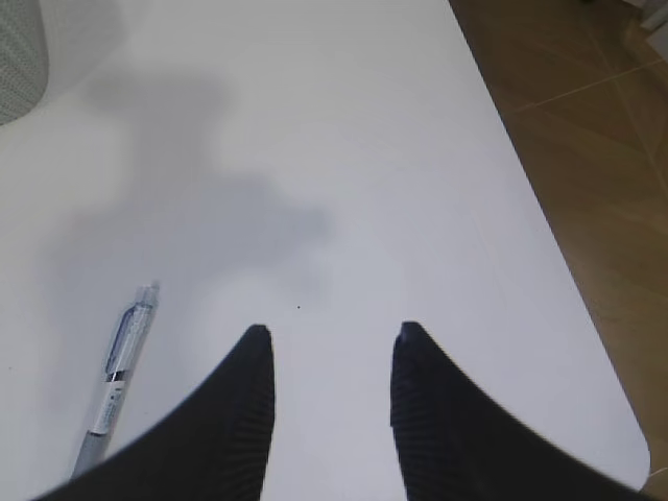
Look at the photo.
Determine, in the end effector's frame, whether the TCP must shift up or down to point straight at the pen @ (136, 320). down
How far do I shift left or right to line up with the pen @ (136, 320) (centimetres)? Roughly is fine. 12 centimetres left
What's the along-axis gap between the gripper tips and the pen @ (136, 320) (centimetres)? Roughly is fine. 19 centimetres
